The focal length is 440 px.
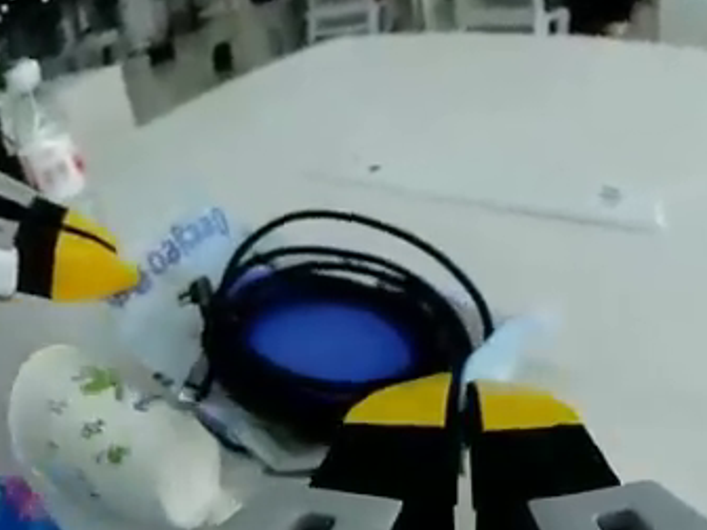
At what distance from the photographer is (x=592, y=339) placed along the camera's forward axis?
194mm

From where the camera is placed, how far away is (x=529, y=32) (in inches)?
70.82

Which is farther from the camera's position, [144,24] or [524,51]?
[144,24]

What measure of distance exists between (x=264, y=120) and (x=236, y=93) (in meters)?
0.208

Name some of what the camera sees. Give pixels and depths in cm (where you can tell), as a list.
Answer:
- paper cup (112, 430)
- blue disc (333, 339): 18.1 cm

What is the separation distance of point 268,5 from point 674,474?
12.094 feet

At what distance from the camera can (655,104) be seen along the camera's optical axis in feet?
1.270

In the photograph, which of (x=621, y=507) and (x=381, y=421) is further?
(x=381, y=421)

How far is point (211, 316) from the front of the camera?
0.182m

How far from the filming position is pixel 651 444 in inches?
5.62

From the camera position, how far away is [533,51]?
0.626 metres

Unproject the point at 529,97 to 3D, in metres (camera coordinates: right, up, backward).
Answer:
(0.199, 0.192, -0.458)

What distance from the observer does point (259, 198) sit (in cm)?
38.6

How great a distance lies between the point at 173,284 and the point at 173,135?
46.9 centimetres

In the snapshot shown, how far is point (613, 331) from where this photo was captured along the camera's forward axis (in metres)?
0.194

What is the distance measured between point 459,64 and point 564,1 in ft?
6.202

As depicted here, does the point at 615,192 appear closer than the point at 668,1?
Yes

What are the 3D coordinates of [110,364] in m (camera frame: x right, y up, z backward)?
(-0.159, -0.069, -0.253)
